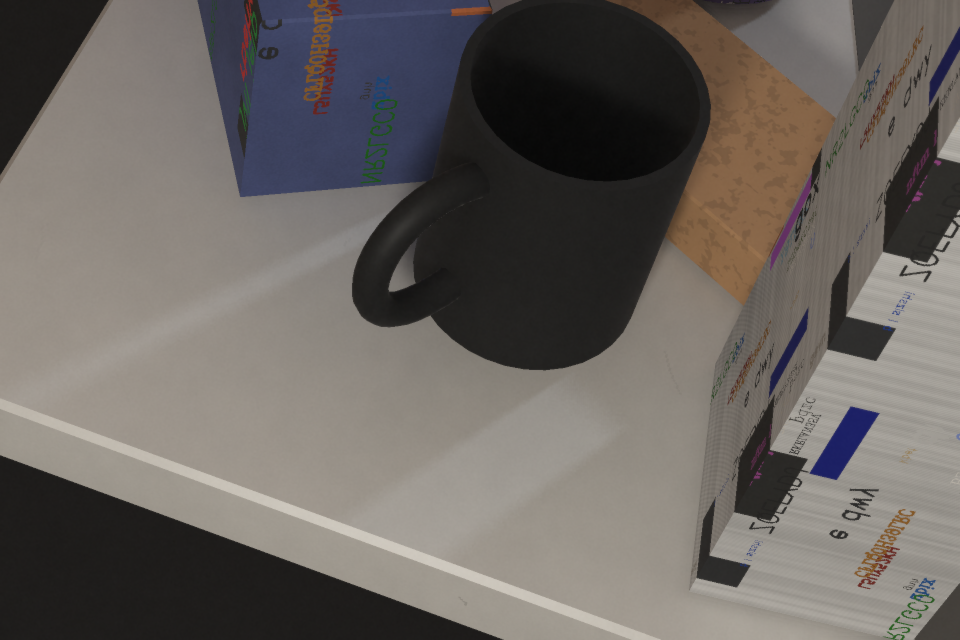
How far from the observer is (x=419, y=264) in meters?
0.568

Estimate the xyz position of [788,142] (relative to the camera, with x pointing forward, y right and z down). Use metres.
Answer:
(0.599, 0.095, -0.055)

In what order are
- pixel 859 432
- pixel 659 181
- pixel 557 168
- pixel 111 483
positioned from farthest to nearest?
pixel 557 168, pixel 111 483, pixel 659 181, pixel 859 432

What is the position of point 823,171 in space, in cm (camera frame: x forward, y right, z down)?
(48.4, 8.6, -3.7)

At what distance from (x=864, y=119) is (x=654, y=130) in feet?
0.357

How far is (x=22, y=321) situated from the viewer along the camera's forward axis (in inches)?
21.41

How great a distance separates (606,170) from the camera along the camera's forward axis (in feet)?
1.903

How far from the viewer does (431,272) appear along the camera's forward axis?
55.8cm

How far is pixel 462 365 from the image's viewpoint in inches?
22.08

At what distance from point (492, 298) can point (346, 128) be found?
0.070m

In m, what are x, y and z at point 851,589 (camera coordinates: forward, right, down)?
(0.514, 0.098, 0.071)

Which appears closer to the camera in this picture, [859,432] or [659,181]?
[859,432]

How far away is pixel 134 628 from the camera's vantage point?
1.239 m

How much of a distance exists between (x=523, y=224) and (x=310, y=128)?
8.4 centimetres

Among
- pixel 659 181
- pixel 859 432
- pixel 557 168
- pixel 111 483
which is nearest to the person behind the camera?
pixel 859 432

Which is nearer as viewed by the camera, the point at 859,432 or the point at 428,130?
the point at 859,432

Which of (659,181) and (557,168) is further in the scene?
(557,168)

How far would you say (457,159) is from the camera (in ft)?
1.700

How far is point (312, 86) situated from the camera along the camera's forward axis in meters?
0.546

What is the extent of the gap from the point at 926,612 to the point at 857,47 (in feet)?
0.734

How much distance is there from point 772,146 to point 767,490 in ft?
0.492

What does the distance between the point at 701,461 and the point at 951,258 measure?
0.549 feet

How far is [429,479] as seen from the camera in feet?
1.763
